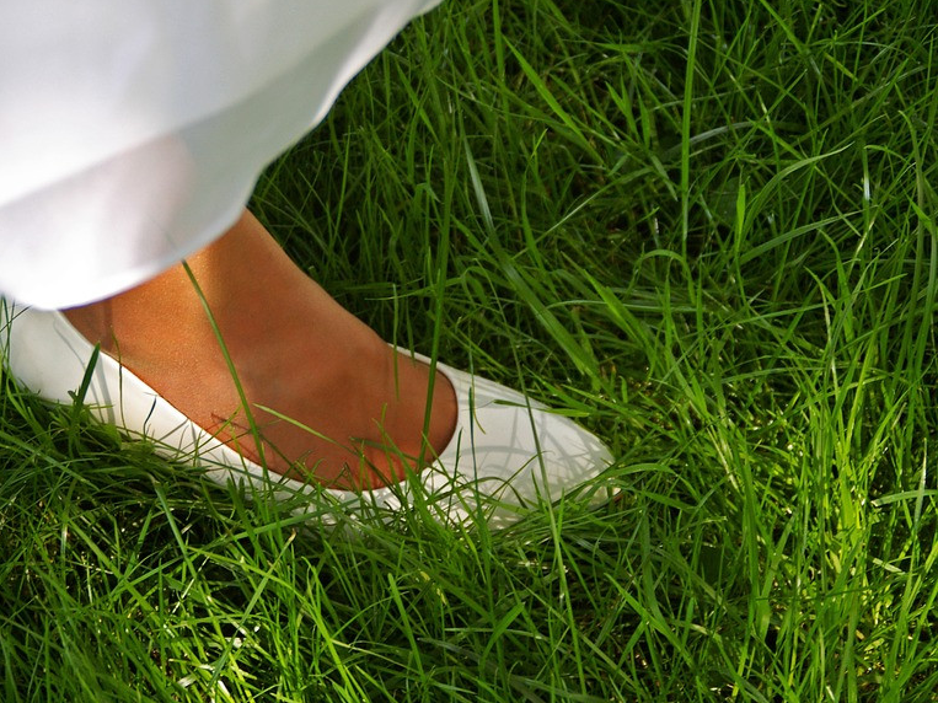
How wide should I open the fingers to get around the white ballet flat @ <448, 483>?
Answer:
0.067 m
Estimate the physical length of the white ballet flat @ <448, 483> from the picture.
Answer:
0.245 m
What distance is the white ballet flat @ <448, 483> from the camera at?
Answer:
0.650 m
